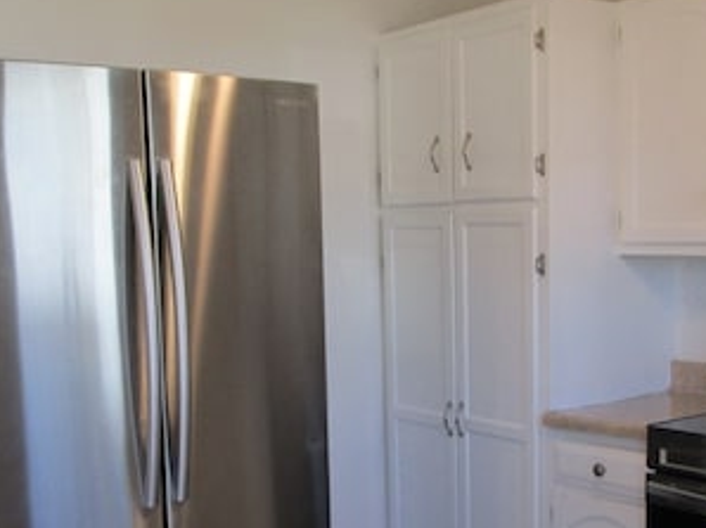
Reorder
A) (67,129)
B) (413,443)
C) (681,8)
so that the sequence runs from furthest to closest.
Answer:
(413,443) > (681,8) > (67,129)

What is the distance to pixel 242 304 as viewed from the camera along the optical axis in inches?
97.8

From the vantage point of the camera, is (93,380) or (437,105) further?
(437,105)

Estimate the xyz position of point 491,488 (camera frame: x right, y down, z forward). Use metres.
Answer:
(0.45, 0.73, 3.40)

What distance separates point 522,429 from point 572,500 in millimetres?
271

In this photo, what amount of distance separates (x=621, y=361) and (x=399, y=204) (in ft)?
3.08

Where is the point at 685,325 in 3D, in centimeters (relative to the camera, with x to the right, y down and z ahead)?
(111, 21, 351)

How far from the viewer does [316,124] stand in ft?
8.66

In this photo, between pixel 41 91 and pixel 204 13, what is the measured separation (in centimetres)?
140

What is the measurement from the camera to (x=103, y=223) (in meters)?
2.29

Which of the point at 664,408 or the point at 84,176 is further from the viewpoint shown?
the point at 664,408

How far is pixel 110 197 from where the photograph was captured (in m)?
2.30

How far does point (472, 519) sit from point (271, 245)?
1422 millimetres

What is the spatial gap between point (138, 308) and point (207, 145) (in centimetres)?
40

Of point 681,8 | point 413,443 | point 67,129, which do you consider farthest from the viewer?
point 413,443

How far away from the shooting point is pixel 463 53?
11.3 ft

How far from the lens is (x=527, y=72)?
321 cm

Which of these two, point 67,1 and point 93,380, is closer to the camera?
point 93,380

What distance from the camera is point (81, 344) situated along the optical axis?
2253 mm

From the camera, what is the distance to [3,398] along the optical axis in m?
2.17

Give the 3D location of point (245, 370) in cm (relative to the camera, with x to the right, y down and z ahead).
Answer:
(-25, 25, 247)

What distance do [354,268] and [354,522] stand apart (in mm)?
922

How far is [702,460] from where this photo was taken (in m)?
2.64
